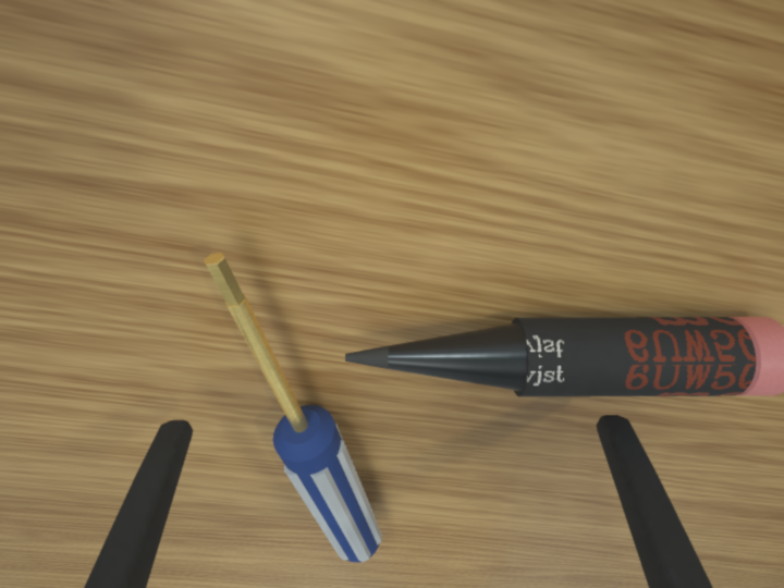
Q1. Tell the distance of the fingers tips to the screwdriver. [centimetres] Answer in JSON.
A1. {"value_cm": 2.1}

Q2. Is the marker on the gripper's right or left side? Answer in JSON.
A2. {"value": "right"}

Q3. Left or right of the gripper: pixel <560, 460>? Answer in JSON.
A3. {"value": "right"}

